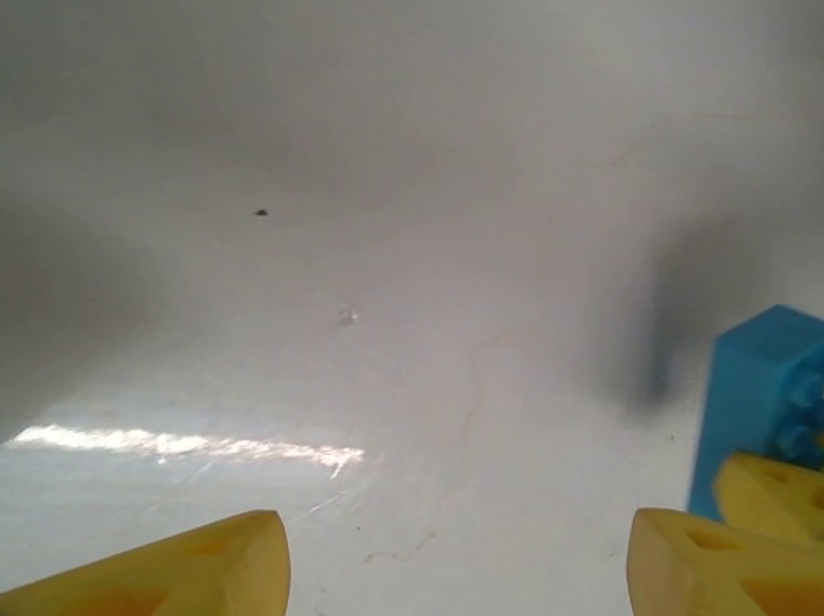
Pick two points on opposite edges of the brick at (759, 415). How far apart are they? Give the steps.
Actual size ≈ 3.3 cm
Endpoints: (705, 400), (820, 433)
Apparent size = √((820 − 705)² + (433 − 400)²) = 120 px
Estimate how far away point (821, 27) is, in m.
0.22
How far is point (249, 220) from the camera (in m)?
0.12
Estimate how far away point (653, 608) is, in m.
0.08
